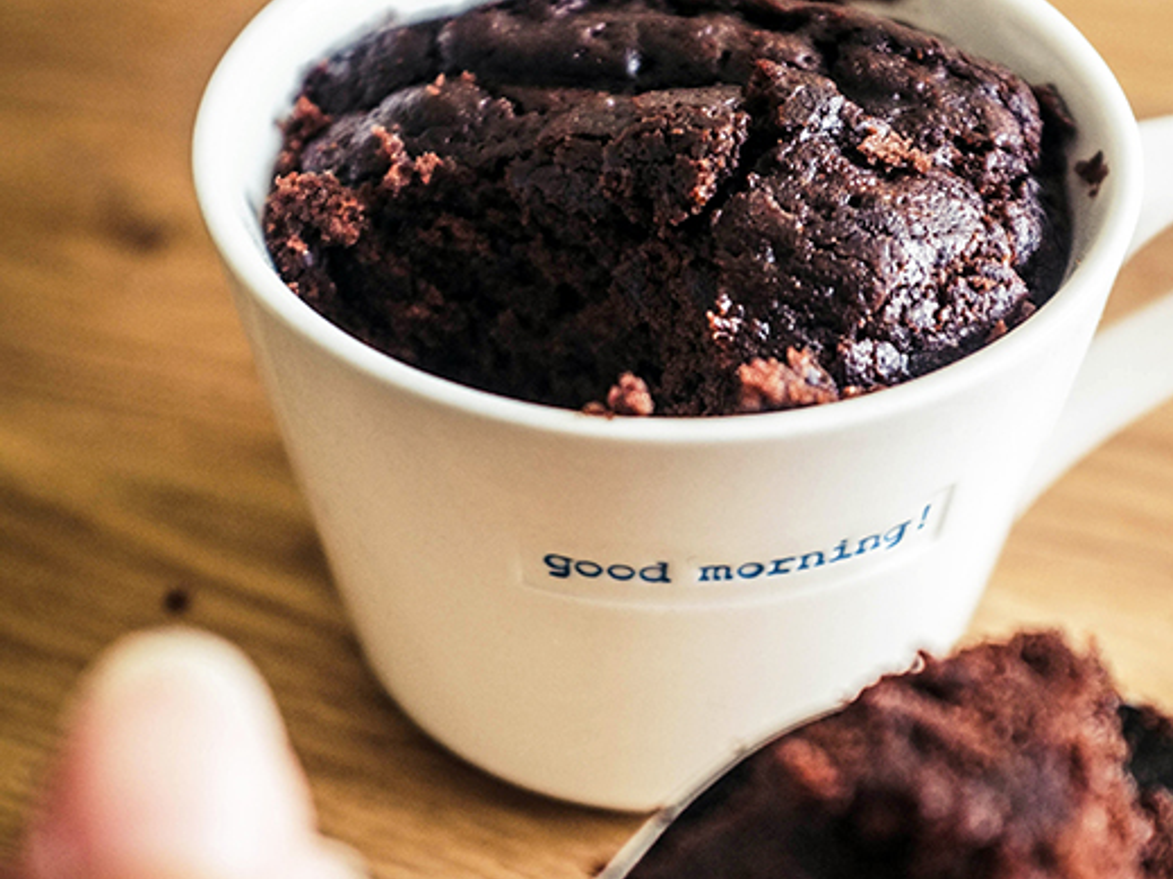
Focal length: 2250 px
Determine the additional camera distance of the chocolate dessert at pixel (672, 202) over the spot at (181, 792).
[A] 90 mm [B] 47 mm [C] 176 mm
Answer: B
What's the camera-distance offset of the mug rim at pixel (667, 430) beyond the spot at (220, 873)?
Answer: 29 mm
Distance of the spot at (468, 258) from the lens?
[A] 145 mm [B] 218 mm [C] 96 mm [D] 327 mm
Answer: B
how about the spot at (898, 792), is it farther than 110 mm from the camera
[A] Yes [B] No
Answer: A
